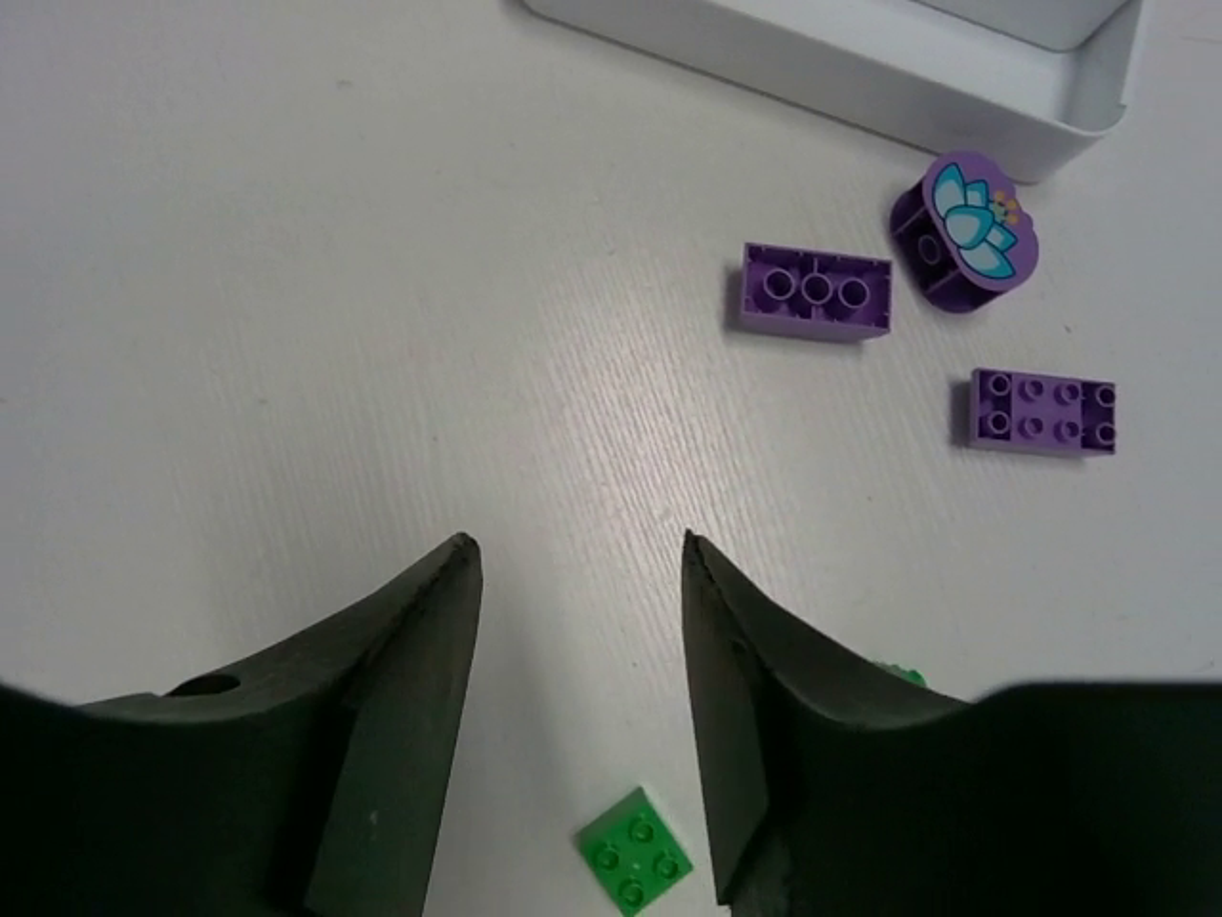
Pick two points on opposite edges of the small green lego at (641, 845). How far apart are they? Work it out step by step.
Physical size ≈ 3.4 cm
Opposite edges: (596, 880), (669, 825)
Size in pixels = √((669 − 596)² + (880 − 825)²) = 91 px
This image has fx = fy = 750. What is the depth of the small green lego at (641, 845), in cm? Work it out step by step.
Distance = focal length × physical size ÷ size in pixels = 750 × 3.4 ÷ 91 = 28.0 cm
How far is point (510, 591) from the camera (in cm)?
30.6
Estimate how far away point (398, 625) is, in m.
0.097
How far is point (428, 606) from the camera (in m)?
0.109
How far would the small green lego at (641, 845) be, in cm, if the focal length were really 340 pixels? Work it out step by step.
Distance = focal length × physical size ÷ size in pixels = 340 × 3.4 ÷ 91 = 12.7 cm
